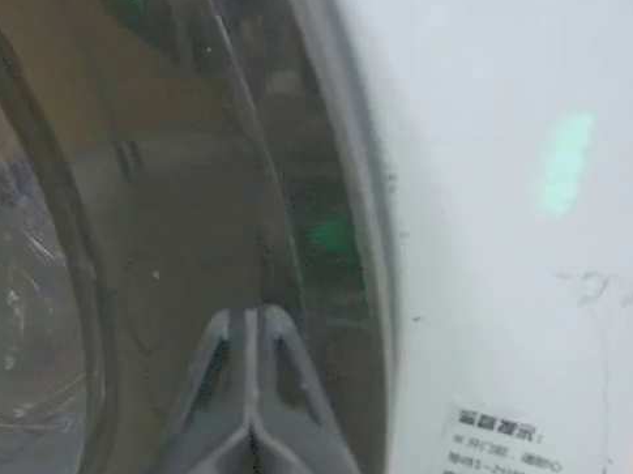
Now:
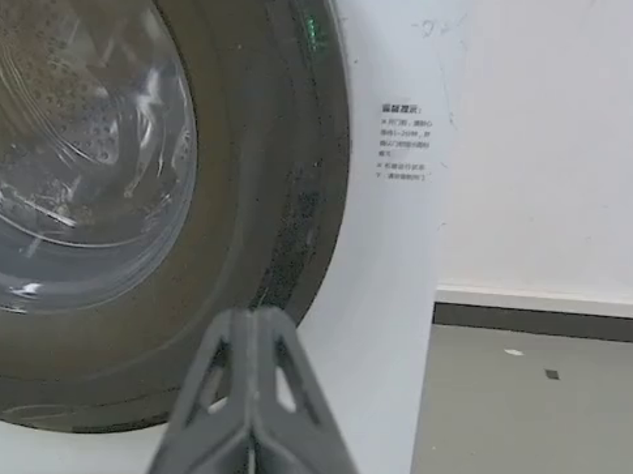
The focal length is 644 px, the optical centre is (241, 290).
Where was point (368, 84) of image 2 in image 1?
[436, 364]
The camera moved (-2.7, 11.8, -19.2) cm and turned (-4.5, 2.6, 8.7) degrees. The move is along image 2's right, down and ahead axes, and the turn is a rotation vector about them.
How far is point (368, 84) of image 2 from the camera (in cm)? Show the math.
Match in image 1: (436, 364)
Lens distortion: small
With the camera's turn undone = (436, 364) rotated by (4.5, -2.6, -8.7) degrees = (409, 285)
Disparity in y = 285 − 84 = 201 px
Pixels from centre = 285 − 290 = -5 px
Depth = (focal length × move down − pixels from centre × move ahead) / disparity = (644 × 11.8 − (-5) × (-19.2)) / 201 = (7599.2 − 96) / 201 = 7503.2 / 201 = 37.3 cm
